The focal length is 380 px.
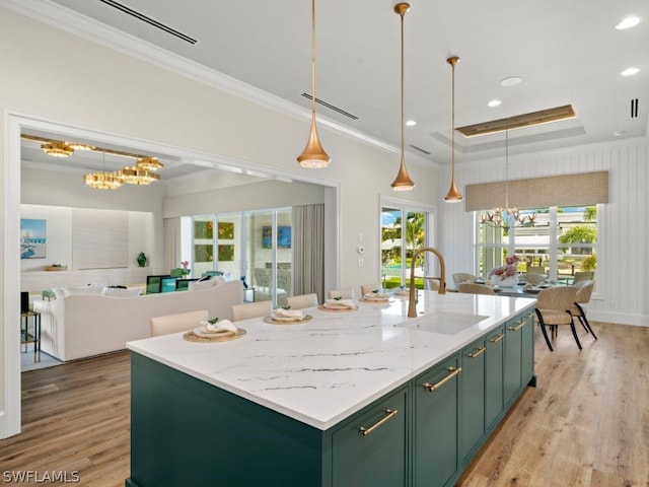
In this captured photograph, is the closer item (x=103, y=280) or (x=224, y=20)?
(x=224, y=20)

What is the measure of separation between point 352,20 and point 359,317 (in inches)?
89.1

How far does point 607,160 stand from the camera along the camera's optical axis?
6.37 m

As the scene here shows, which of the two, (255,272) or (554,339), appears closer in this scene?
(554,339)

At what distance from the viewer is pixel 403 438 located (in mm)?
1511

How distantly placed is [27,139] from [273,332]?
5716 mm

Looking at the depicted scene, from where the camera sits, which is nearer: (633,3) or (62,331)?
(633,3)

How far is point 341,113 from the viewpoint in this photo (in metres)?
4.91

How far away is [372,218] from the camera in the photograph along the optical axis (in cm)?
604

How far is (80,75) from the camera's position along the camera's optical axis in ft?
9.59

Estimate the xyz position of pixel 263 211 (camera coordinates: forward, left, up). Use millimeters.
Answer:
(8008, 1309, 682)

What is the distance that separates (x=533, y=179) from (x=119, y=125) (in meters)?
6.90

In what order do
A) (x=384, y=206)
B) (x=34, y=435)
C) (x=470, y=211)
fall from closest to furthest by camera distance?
(x=34, y=435) < (x=384, y=206) < (x=470, y=211)

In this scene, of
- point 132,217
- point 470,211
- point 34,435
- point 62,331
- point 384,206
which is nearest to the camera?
point 34,435

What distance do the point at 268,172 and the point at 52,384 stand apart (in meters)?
3.05

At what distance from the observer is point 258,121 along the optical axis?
14.1 ft

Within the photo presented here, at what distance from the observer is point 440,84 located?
409 centimetres

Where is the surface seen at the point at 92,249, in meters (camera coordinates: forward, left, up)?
(9.04, 5.58, -0.13)

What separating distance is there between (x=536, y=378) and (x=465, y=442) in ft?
7.13

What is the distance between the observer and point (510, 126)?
19.5 ft

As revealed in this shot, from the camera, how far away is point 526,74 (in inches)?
151

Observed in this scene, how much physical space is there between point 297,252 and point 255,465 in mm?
5835

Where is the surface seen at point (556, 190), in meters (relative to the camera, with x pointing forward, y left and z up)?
(6.83, -4.22, 0.97)
